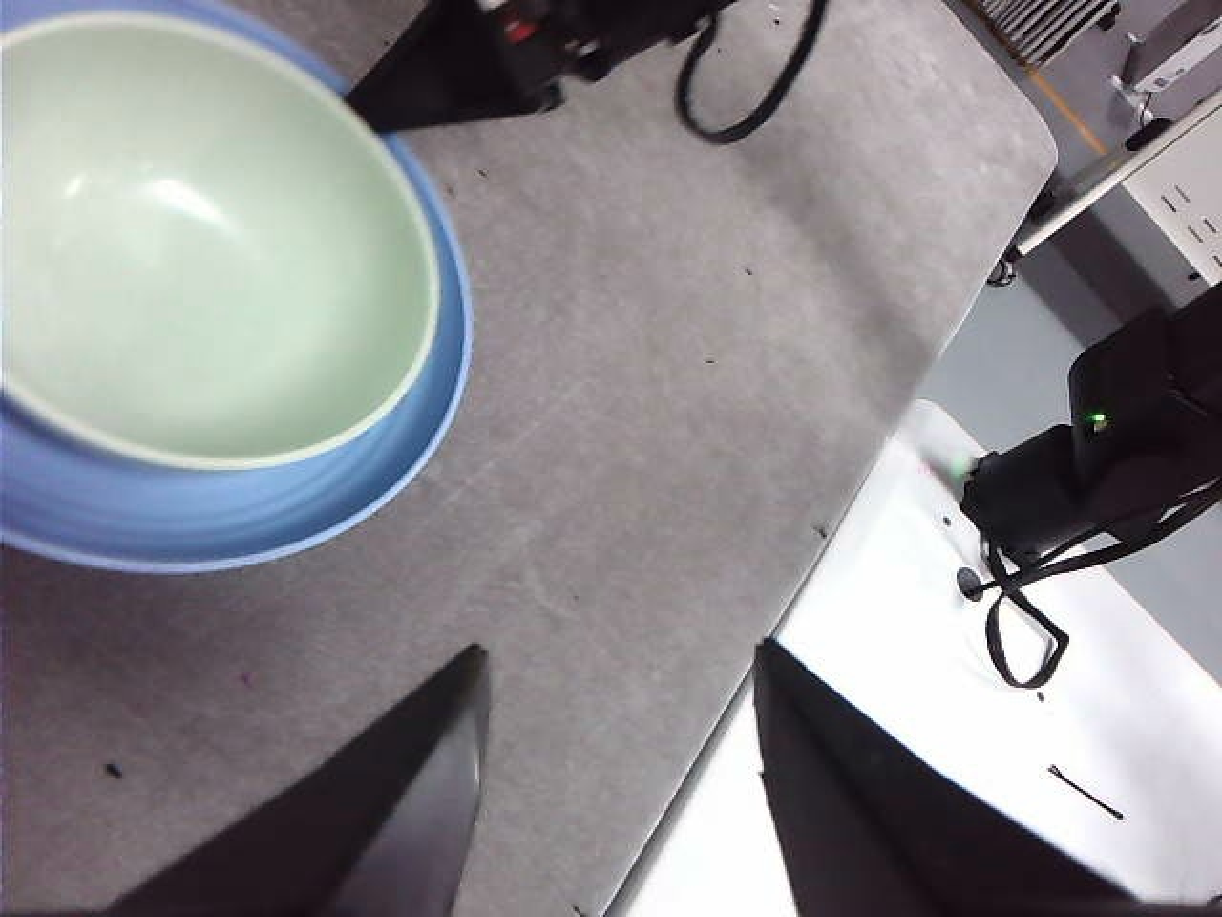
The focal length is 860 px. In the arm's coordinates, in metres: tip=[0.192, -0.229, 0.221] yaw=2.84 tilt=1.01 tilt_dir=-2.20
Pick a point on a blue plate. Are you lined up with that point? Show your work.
Blue plate: pixel (79, 505)
Where the gripper would land if lowered vertically: (344, 865)
Offset right in the image: about -0.095 m
Offset up in the image: about 0.076 m
Image right, in the arm's axes = (cos(yaw), sin(yaw)) = (cos(2.84), sin(2.84)) = (-0.955, 0.297)
Image up, in the arm's axes = (-sin(yaw), cos(yaw)) = (-0.297, -0.955)
Move = offset right * image right + offset up * image up = -0.095 * (-0.955, 0.297) + 0.076 * (-0.297, -0.955) = (0.068, -0.101) m
Target = tip + move = (0.192, -0.229) + (0.068, -0.101) = (0.260, -0.330) m
Length of the move = sqrt(0.068^2 + (-0.101)^2) = 0.122 m
Lined up (within 0.02 m)? 0.122 >= 0.02, so no
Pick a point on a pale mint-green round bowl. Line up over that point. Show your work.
Pale mint-green round bowl: pixel (222, 291)
Where the gripper would land if lowered vertically: (344, 865)
Offset right in the image: about -0.079 m
Offset up in the image: about 0.165 m
Image right, in the arm's axes = (cos(yaw), sin(yaw)) = (cos(2.84), sin(2.84)) = (-0.955, 0.297)
Image up, in the arm's axes = (-sin(yaw), cos(yaw)) = (-0.297, -0.955)
Move = offset right * image right + offset up * image up = -0.079 * (-0.955, 0.297) + 0.165 * (-0.297, -0.955) = (0.026, -0.181) m
Target = tip + move = (0.192, -0.229) + (0.026, -0.181) = (0.218, -0.410) m
Length of the move = sqrt(0.026^2 + (-0.181)^2) = 0.183 m
Lined up to begin with (within 0.02 m)? 0.183 >= 0.02, so no
